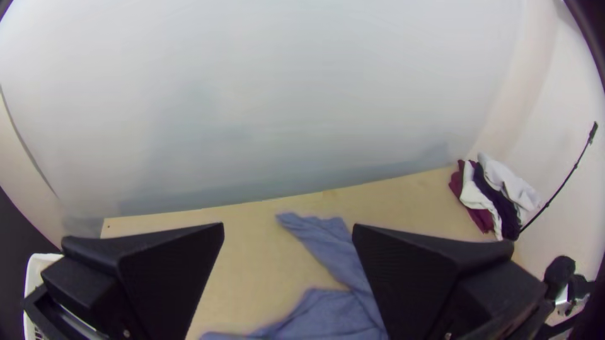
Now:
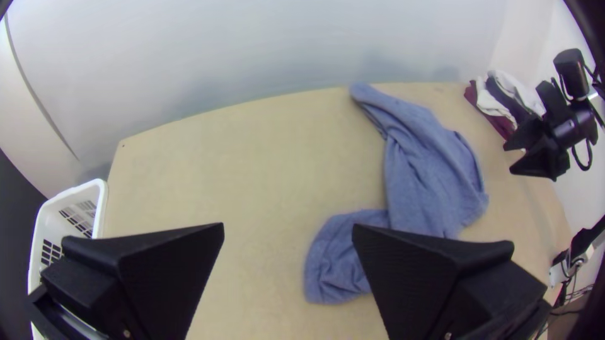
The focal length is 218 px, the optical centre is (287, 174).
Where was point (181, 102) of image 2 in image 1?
[163, 182]
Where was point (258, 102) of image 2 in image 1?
[236, 207]
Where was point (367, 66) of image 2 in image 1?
[352, 155]
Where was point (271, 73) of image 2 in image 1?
[254, 164]
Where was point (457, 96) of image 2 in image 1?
[442, 189]
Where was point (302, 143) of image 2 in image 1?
[275, 265]
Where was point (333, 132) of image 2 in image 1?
[305, 253]
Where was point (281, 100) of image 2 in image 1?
[259, 207]
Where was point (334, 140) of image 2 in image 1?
[305, 262]
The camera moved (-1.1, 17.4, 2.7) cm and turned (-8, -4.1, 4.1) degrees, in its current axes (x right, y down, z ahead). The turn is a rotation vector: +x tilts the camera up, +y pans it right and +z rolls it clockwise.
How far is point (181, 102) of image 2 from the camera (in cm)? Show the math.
Same point in image 1: (163, 182)
Lens distortion: too large to triangulate
Estimated depth ≈ 54.2 cm
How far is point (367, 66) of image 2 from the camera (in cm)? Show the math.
Same point in image 1: (352, 155)
Lens distortion: too large to triangulate
Estimated depth ≈ 58.7 cm
